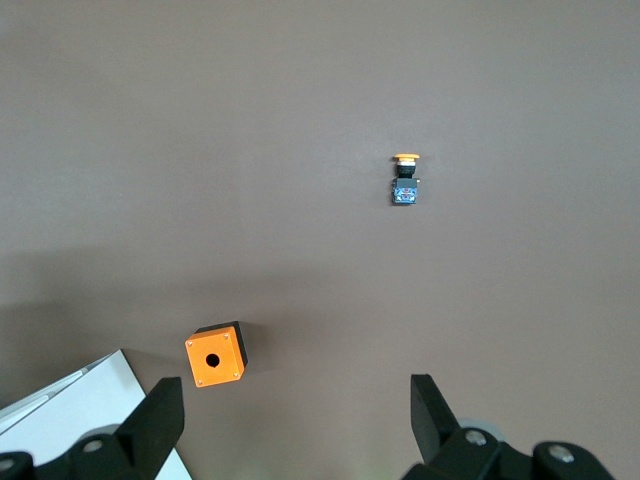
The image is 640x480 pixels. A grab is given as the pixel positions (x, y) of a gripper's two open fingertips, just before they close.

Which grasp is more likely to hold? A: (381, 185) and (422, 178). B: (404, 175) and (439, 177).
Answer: A

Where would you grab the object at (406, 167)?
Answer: [[386, 179], [420, 180]]

